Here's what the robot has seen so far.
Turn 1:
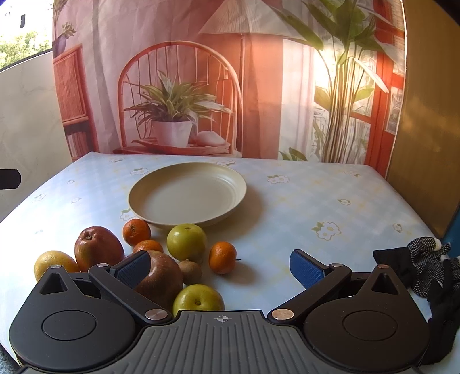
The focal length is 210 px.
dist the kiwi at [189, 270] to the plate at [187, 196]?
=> 174 millimeters
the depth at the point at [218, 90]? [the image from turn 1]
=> 538 millimeters
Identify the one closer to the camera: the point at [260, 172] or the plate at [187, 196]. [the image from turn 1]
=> The plate at [187, 196]
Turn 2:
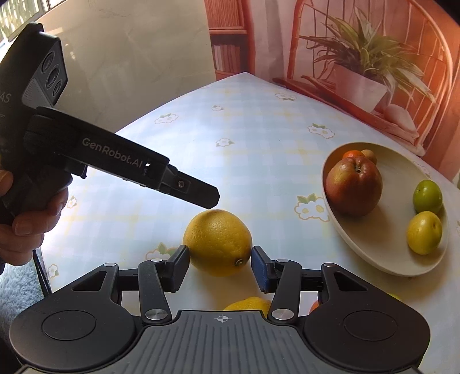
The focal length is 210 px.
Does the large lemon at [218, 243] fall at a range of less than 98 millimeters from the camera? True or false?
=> False
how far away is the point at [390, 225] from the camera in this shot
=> 189 millimeters
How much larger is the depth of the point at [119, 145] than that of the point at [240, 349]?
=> 50 millimeters
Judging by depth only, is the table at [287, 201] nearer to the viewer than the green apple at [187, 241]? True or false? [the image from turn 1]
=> False
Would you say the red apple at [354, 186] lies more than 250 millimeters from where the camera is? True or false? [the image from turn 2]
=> False
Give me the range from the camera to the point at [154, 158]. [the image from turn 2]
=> 107 millimeters
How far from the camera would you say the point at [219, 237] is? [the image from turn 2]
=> 132 millimeters
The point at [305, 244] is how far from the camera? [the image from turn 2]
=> 200 millimeters
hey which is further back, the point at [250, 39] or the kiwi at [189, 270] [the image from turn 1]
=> The point at [250, 39]
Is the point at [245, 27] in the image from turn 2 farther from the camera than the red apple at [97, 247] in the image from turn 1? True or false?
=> True
